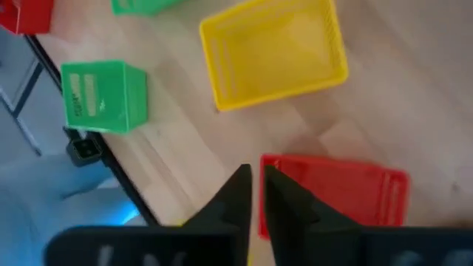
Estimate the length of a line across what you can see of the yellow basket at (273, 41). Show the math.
True size ≈ 15.4 cm
Edge pixels: (207, 63), (340, 32)
Apparent size = √((340 − 207)² + (63 − 32)²) = 137 px
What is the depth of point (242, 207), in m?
0.065
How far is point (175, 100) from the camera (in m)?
0.405
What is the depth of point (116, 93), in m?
0.455
